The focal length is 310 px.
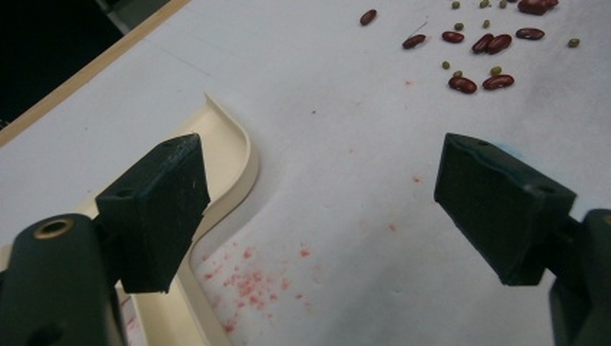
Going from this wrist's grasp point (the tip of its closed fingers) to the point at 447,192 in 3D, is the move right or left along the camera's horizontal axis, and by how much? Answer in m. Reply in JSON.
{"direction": "right", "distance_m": 0.041}

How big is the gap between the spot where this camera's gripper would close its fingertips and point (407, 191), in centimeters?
7.3

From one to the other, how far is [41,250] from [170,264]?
2.7cm

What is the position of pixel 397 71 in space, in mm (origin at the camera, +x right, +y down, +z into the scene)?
(61, -68, 209)

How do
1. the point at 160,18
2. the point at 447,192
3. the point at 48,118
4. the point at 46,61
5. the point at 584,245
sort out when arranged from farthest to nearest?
1. the point at 46,61
2. the point at 160,18
3. the point at 48,118
4. the point at 447,192
5. the point at 584,245

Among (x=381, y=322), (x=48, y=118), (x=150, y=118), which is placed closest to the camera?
(x=381, y=322)

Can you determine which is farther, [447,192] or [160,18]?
[160,18]

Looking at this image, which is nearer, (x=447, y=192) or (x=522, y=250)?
(x=522, y=250)

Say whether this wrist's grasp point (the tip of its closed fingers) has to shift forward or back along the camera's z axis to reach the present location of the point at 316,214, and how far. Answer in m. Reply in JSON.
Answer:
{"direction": "forward", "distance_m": 0.063}

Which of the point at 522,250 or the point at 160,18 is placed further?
the point at 160,18

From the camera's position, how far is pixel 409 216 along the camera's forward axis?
154 millimetres

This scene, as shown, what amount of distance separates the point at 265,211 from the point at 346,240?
5.1 centimetres

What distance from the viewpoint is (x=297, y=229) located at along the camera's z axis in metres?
0.169

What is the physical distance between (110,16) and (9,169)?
138.6 cm

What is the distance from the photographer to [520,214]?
0.072 meters

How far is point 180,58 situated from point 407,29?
0.706ft

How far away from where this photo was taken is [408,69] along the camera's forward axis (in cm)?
20.6

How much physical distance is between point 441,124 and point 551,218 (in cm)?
11.6

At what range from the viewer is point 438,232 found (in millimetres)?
146

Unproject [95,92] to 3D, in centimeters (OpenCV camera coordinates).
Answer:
(-22.0, -8.4, 32.5)

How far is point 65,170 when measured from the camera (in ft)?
0.873

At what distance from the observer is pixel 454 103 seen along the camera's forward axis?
181 millimetres

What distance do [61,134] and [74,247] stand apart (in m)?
0.310

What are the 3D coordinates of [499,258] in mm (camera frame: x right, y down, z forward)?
(49, 22, 79)

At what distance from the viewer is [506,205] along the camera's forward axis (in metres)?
0.076

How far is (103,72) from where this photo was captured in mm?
346

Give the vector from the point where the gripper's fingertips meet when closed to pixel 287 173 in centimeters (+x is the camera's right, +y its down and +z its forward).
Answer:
(-1.6, 0.5, 8.4)
